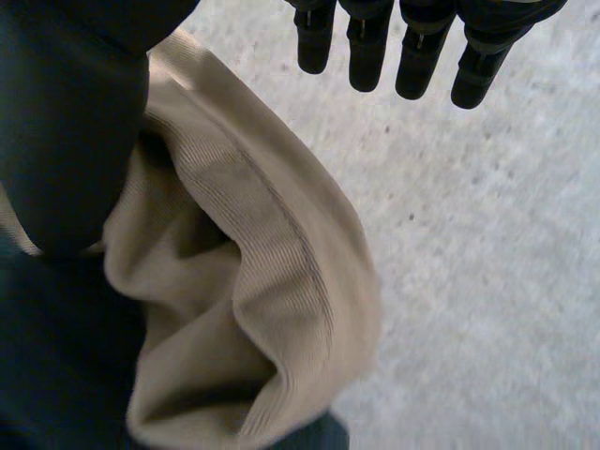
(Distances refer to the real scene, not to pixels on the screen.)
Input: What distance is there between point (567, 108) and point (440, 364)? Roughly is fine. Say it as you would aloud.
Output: forty-two centimetres
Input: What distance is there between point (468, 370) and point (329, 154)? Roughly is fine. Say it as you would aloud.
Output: thirty-six centimetres
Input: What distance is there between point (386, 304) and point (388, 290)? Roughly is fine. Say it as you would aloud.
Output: two centimetres
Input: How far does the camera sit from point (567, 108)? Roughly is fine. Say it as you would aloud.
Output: fifty-five centimetres
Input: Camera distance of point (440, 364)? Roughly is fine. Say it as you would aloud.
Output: fifty-one centimetres
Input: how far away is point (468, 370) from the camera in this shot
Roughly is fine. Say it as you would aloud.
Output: fifty-one centimetres
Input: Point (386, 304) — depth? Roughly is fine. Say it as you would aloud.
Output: fifty-two centimetres
